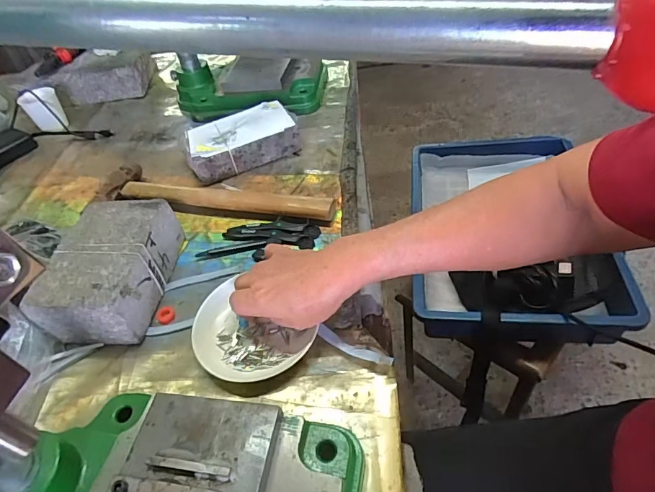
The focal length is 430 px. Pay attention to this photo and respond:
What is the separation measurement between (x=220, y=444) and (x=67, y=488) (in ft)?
0.38

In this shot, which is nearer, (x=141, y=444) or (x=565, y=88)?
(x=141, y=444)

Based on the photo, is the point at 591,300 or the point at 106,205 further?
the point at 591,300

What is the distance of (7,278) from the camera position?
0.13 meters

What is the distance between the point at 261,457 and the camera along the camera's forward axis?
28.5 cm

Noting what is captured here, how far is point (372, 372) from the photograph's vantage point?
0.36 metres

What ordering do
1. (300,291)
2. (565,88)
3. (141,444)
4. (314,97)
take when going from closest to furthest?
(141,444) → (300,291) → (314,97) → (565,88)

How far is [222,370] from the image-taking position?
376mm

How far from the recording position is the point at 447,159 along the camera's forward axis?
0.85 metres

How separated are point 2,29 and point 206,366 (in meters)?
0.30

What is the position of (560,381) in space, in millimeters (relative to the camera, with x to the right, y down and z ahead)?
(464, 271, 857)

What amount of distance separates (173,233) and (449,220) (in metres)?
0.30

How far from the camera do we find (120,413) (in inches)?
13.63

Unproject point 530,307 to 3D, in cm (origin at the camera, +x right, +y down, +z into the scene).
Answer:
(27.0, 8.2, 57.1)

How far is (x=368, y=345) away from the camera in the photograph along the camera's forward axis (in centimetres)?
36.9

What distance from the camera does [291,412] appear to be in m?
0.36

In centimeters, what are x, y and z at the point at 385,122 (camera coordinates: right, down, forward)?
(21.1, -45.4, 157.7)

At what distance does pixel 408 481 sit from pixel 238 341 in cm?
18.9

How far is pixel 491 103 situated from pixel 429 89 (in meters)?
0.25

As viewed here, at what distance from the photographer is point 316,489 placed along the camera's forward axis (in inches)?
10.93

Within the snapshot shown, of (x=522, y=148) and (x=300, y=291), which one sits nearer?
(x=300, y=291)

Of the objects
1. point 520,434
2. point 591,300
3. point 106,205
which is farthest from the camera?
point 591,300

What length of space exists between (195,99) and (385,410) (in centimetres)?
58.9
